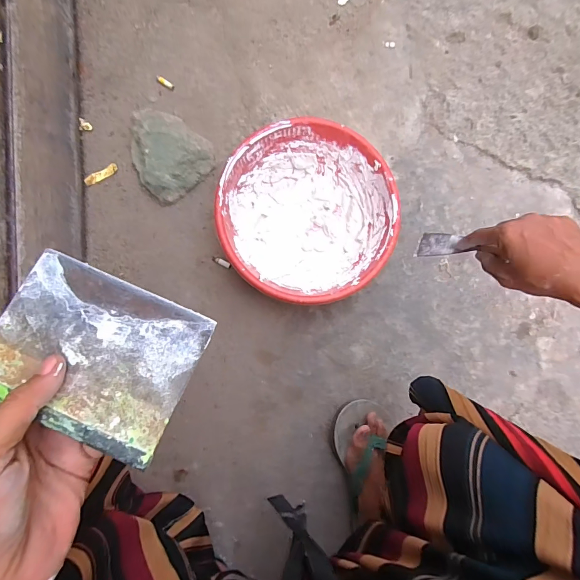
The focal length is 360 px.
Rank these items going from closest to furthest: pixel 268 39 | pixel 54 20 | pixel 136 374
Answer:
pixel 136 374 < pixel 54 20 < pixel 268 39

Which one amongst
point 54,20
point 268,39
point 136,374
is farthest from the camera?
point 268,39

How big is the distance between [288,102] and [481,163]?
1.179 feet

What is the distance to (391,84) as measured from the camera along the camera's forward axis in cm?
63.7

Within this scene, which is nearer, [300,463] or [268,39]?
[300,463]

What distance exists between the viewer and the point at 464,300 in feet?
2.022

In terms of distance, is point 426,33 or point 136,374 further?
point 426,33

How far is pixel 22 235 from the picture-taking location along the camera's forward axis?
48.9cm

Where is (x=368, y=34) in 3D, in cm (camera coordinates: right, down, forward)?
(14.1, -45.8, 64.4)

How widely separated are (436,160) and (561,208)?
0.239 meters

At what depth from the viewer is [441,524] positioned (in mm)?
302

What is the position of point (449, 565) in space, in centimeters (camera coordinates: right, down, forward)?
(12.4, 21.5, 28.0)

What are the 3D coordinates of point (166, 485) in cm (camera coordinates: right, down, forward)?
(-18.6, 29.4, 54.2)

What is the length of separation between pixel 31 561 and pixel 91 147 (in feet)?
1.900

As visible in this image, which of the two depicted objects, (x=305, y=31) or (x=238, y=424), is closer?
(x=238, y=424)

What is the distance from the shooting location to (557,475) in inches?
10.00

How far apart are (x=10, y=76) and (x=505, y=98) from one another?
2.608 feet

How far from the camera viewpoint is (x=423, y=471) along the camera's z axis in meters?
0.331

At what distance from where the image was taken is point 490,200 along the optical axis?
0.638 m

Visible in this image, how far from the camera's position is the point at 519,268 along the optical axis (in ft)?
1.122

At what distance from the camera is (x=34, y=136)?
0.500m

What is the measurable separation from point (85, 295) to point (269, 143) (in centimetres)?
39.5

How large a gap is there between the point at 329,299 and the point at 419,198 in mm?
266
